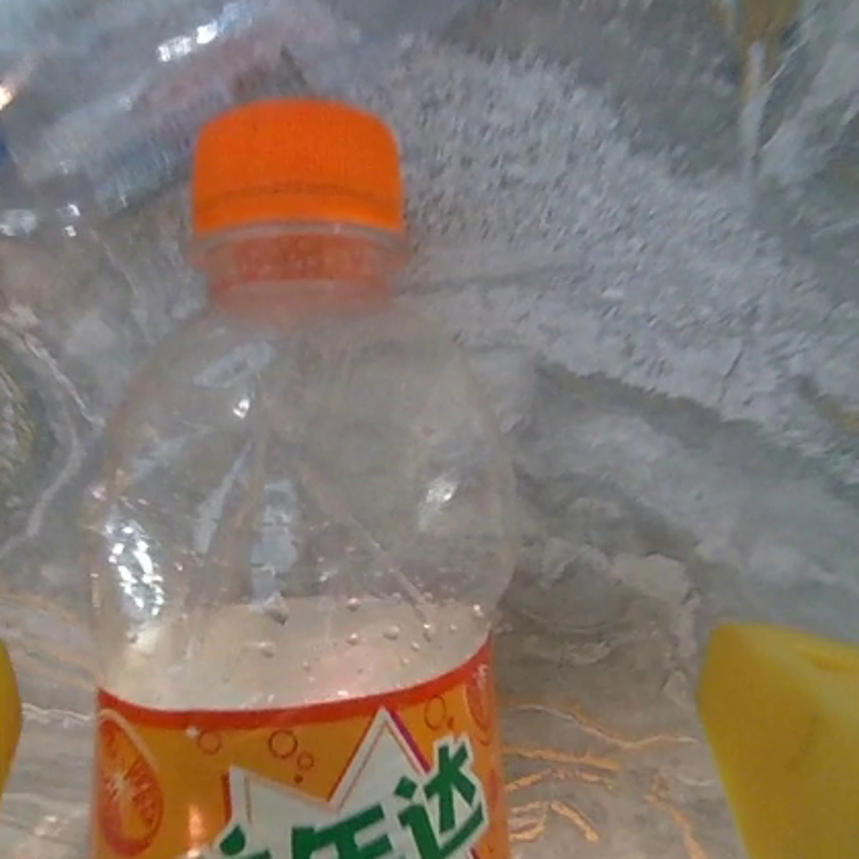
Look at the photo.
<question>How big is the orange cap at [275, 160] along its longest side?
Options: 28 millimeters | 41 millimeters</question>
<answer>28 millimeters</answer>
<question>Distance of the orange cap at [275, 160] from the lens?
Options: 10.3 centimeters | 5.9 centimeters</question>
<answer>10.3 centimeters</answer>
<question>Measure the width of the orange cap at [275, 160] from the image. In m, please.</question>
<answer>0.016 meters</answer>
